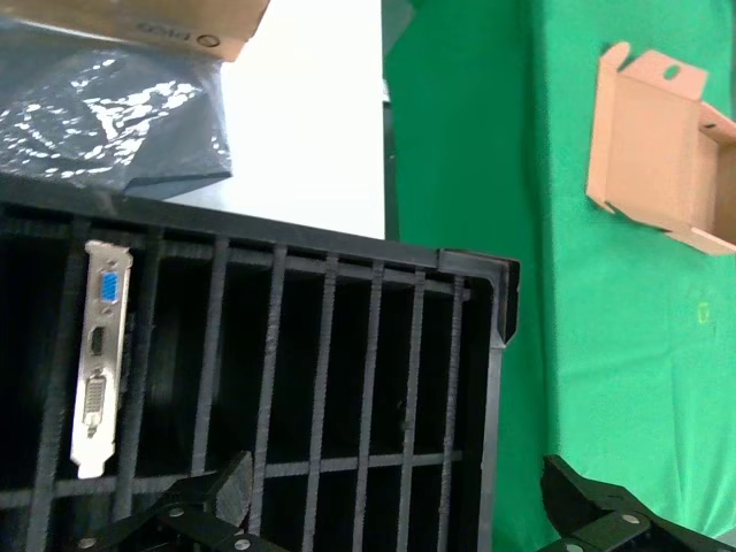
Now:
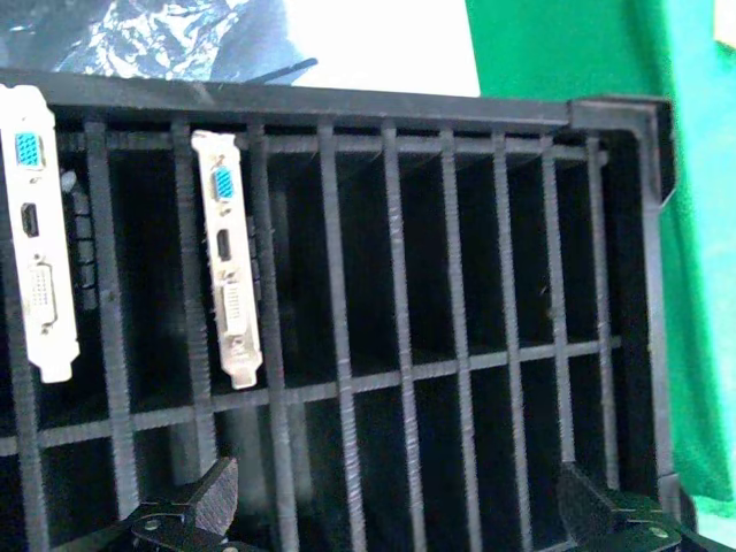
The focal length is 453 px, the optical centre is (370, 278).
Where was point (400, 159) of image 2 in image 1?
[287, 275]
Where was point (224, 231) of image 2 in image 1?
[101, 329]
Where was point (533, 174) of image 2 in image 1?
[405, 299]
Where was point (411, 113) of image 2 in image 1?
[300, 244]
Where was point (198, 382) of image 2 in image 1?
[44, 466]
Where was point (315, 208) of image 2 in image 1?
[201, 308]
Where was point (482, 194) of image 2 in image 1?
[358, 313]
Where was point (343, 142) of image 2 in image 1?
[236, 254]
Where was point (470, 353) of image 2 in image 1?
[323, 456]
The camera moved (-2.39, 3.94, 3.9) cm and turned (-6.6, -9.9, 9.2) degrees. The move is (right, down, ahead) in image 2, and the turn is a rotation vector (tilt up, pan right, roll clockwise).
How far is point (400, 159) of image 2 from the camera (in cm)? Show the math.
Match in image 1: (287, 275)
Lens distortion: small
Without the rotation = (287, 275) rotated by (6.6, 9.9, -9.2) degrees = (362, 230)
Parallax in y = 230 − 159 = 71 px
Pixels from centre = 230 − 278 = -48 px
Depth = (focal length × move down − pixels from centre × move ahead) / parallax = (453 × 3.94 − (-48) × 3.9) / 71 = (1784.82 − (-187.2)) / 71 = 1972.02 / 71 = 27.8 cm
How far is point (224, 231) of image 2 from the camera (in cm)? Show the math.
Match in image 1: (101, 329)
Lens distortion: small
Without the rotation = (101, 329) rotated by (6.6, 9.9, -9.2) degrees = (206, 307)
Parallax in y = 307 − 231 = 76 px
Pixels from centre = 307 − 278 = 29 px
Depth = (focal length × move down − pixels from centre × move ahead) / parallax = (453 × 3.94 − 29 × 3.9) / 76 = (1784.82 − 113.1) / 76 = 1671.72 / 76 = 22.0 cm
